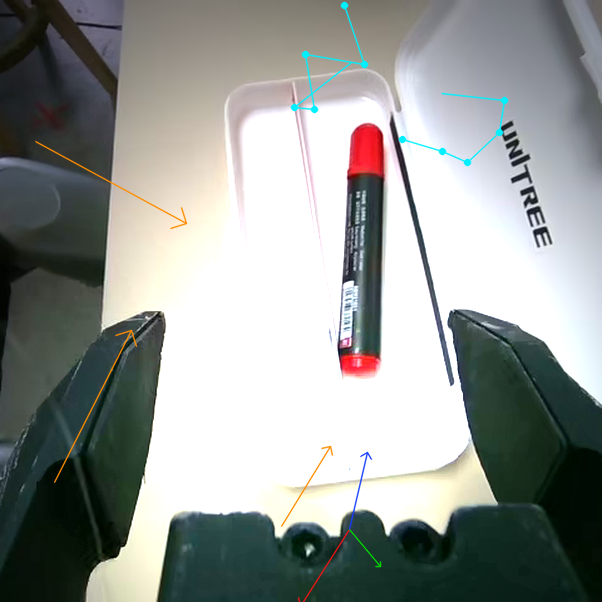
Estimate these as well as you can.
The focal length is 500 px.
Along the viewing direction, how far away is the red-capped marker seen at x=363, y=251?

0.22 meters from the camera.

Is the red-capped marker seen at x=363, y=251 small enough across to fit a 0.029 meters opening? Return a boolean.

true

